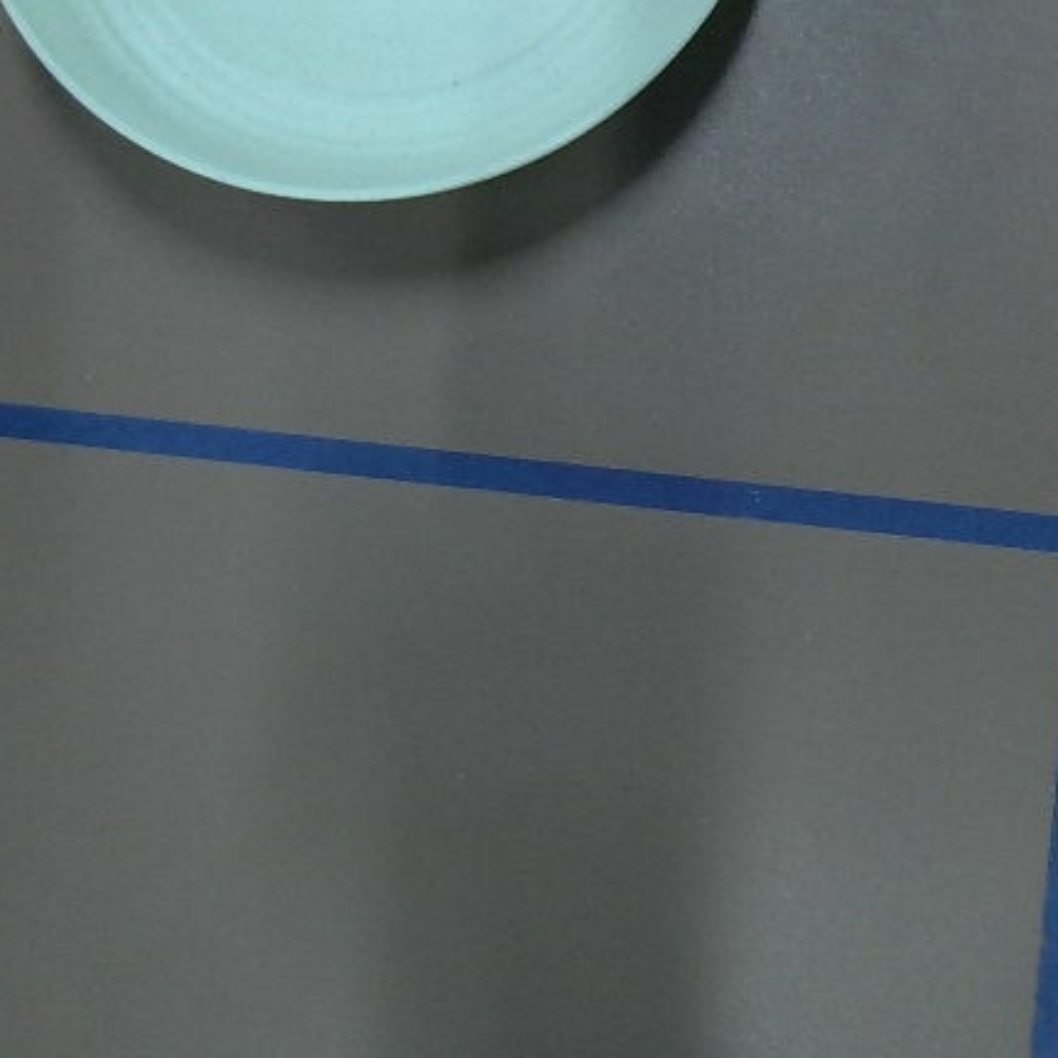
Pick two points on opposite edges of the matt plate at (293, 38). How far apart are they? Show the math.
True size ≈ 17.6 cm
Opposite edges: (25, 39), (688, 39)
Size in the image = 688 - 25 = 663 px
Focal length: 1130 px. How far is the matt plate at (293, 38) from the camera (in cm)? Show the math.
Distance = focal length * true size / size in the image = 1130 * 17.6 / 663 = 30.0 cm
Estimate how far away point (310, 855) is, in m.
0.322
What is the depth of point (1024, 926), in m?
0.308
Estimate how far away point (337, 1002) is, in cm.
32.0
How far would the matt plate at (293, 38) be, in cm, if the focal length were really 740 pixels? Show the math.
Distance = focal length * true size / size in the image = 740 * 17.6 / 663 = 19.6 cm
